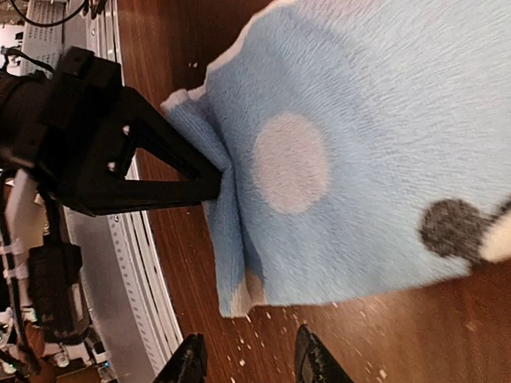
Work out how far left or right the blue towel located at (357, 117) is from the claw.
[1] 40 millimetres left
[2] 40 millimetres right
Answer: 2
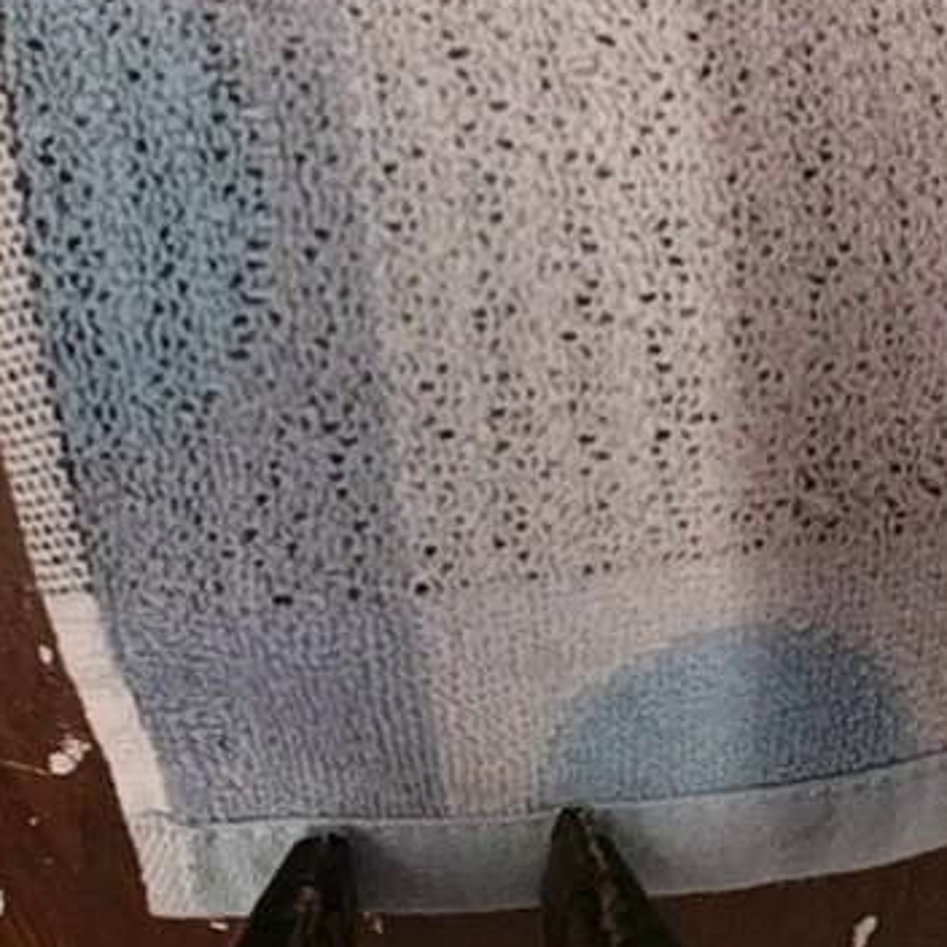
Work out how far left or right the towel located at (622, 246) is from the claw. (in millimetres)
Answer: 15 millimetres right
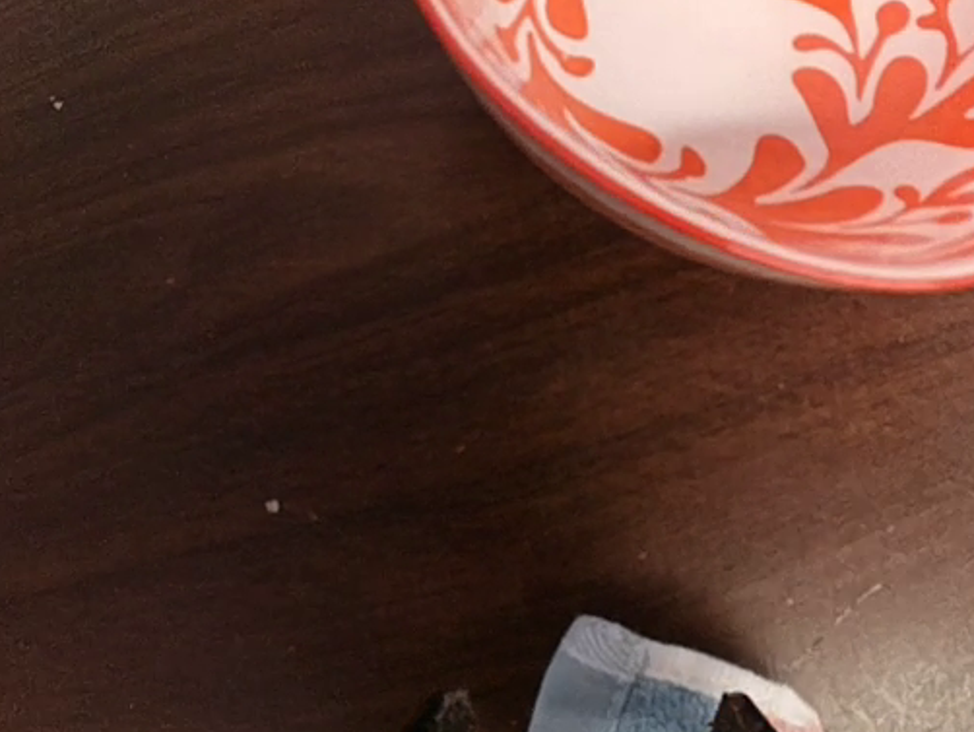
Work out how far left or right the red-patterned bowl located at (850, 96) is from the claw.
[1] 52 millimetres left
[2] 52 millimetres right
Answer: 2
